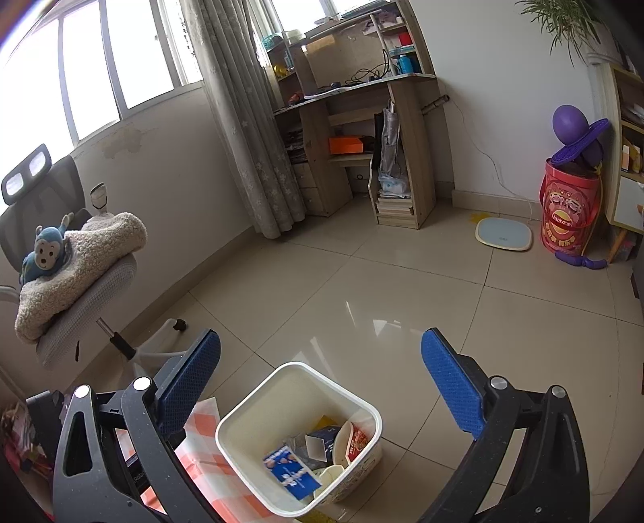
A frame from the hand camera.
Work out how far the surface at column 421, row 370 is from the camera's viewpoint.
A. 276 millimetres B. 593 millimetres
B.
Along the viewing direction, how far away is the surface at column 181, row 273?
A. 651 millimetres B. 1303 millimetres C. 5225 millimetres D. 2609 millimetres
B.
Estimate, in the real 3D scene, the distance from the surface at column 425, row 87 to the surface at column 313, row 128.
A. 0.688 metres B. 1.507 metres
A.
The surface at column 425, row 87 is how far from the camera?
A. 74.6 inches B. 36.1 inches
B.
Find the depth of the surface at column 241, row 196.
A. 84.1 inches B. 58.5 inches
B.
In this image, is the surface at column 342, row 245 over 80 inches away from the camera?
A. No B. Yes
A.
